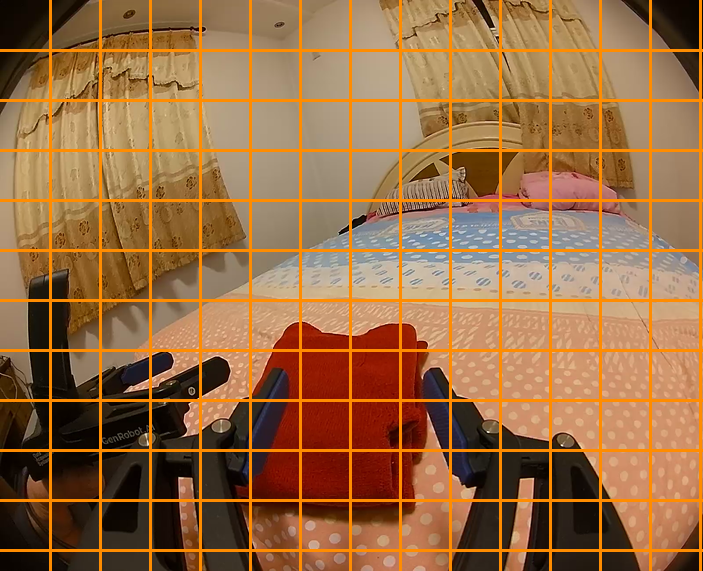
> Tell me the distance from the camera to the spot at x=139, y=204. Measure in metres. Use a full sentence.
Measured from the camera, the spot at x=139, y=204 is 1.108m away.
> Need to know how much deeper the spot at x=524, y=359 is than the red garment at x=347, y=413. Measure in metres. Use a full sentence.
The additional distance from the camera to the spot at x=524, y=359, beyond the red garment at x=347, y=413, is 0.072m.
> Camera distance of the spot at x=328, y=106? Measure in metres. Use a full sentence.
Judging by eye, the spot at x=328, y=106 is 1.927m from the camera.
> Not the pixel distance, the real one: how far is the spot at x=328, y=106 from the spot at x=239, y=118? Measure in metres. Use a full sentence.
The segment joining the spot at x=328, y=106 and the spot at x=239, y=118 has a length of 0.792m.
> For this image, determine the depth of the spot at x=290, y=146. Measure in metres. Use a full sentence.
The depth of the spot at x=290, y=146 is 2.071m.
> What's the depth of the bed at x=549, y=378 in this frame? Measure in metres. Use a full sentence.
The z-distance from the camera to the bed at x=549, y=378 is 0.237m.
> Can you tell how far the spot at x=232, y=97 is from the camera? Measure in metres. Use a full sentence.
The camera's distance to the spot at x=232, y=97 comes out to 1.529m.
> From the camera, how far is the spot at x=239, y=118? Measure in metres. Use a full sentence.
The camera's distance to the spot at x=239, y=118 comes out to 1.621m.
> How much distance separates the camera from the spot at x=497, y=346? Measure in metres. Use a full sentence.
From where the picture was taken, the spot at x=497, y=346 is about 0.318m away.
